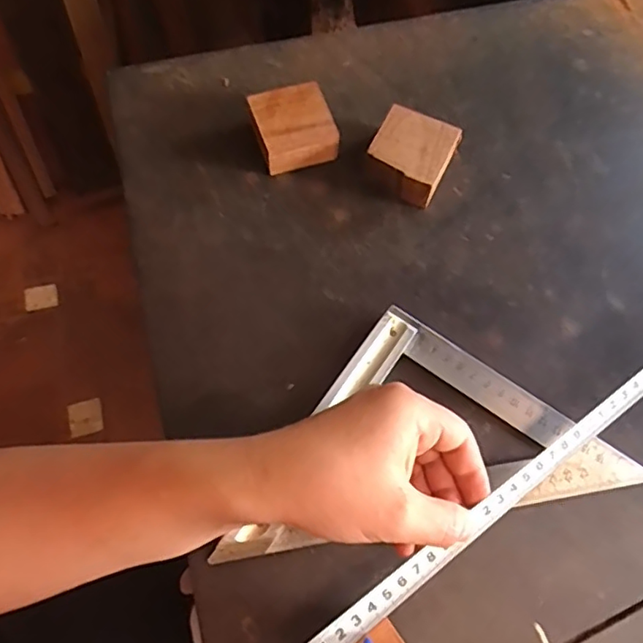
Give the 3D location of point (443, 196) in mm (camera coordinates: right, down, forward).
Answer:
(93, -94, 433)

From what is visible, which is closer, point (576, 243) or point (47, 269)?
point (576, 243)

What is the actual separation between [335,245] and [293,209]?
0.142ft

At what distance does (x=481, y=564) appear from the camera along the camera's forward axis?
1.090ft

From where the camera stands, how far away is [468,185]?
0.438 m

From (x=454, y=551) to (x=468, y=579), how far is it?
38 mm

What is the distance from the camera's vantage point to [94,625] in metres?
0.399

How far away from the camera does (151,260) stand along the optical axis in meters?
0.402

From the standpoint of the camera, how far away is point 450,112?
0.463 metres

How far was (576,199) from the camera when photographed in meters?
0.436

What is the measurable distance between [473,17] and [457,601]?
472 millimetres

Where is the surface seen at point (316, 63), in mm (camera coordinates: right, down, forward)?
(-4, -218, 482)

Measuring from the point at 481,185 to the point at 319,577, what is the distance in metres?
0.302

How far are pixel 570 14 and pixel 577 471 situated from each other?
0.412 meters

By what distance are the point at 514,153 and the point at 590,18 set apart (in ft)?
0.585

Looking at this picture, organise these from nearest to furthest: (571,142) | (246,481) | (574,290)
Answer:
1. (246,481)
2. (574,290)
3. (571,142)

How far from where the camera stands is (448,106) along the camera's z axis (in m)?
0.466

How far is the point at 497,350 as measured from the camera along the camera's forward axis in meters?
0.384

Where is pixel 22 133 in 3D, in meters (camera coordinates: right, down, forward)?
(-0.666, -0.419, 1.271)

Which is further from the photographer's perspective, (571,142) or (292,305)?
(571,142)

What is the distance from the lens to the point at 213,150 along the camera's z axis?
438mm

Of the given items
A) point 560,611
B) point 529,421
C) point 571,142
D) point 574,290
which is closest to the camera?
point 560,611

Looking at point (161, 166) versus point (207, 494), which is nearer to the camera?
point (207, 494)
